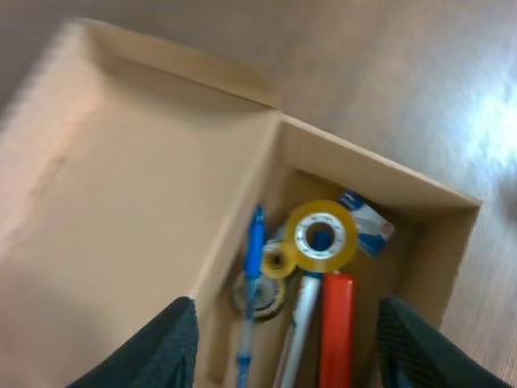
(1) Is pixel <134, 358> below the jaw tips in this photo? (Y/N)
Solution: Y.
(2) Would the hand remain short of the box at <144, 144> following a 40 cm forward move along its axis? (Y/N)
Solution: N.
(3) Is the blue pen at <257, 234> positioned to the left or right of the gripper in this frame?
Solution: Left, no doubt.
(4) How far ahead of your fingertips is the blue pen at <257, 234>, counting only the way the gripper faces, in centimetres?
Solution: Approximately 16.5 cm.
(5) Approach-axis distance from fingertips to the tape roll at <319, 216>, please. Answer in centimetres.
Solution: 17.1 cm along the approach axis.
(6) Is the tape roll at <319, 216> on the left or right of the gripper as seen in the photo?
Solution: It's right for the tape roll at <319, 216>.
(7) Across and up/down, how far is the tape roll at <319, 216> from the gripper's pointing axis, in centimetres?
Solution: It's 2.2 cm right and 7.3 cm down.
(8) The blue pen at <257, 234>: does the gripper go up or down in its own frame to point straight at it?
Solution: You'd move down.
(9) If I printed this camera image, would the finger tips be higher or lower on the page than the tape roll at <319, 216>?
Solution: In the camera image, the finger tips appear lower than the tape roll at <319, 216>.
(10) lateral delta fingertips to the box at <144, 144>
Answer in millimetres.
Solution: Should be 94 mm left.
